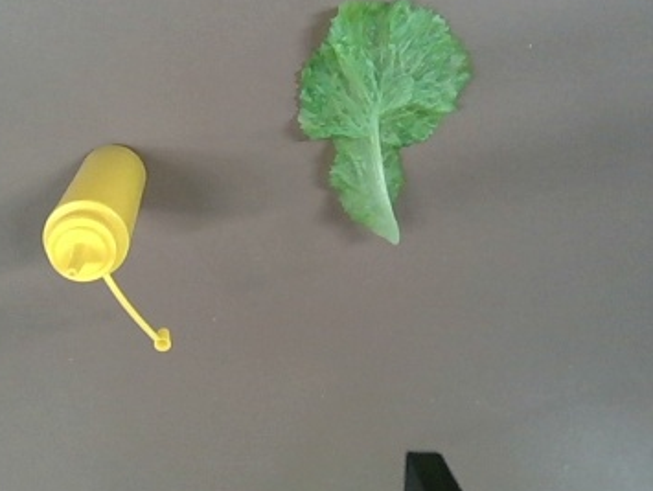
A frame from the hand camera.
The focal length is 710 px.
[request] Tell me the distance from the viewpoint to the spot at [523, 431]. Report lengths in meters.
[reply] Roughly 0.663 meters
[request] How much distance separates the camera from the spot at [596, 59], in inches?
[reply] Roughly 21.2 inches
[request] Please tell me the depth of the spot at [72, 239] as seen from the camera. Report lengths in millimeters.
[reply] Roughly 370 millimeters
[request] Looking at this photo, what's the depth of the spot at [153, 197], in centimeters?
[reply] Roughly 52.3 centimeters
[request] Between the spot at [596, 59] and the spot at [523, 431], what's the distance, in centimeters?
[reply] Roughly 32.7 centimeters
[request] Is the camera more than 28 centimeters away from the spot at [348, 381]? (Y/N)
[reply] Y
